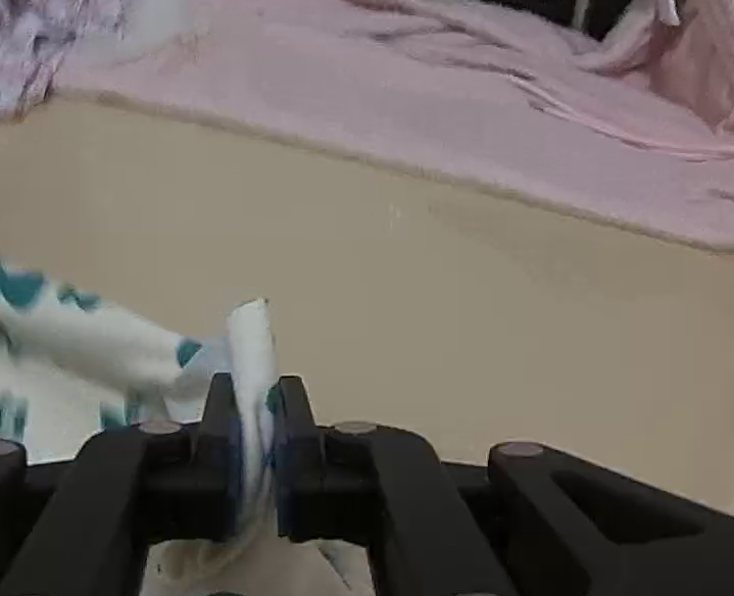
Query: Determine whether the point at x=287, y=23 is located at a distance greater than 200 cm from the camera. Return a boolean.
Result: false
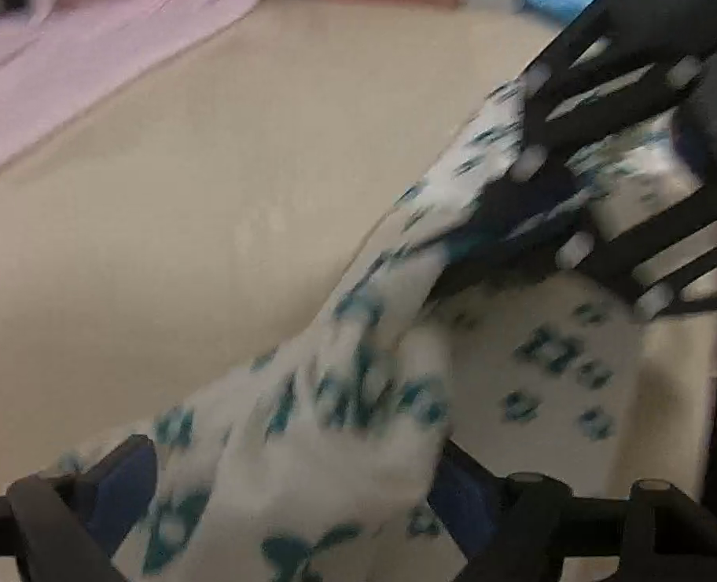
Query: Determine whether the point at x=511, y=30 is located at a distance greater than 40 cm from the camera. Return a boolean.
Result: true
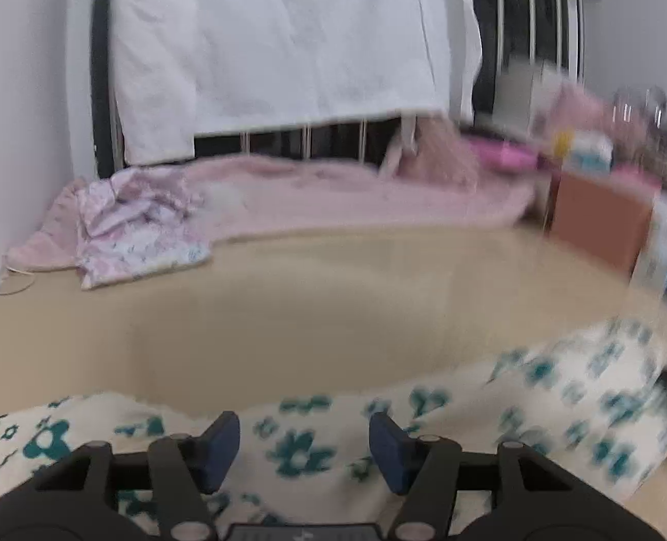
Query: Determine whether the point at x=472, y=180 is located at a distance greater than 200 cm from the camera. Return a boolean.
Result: false
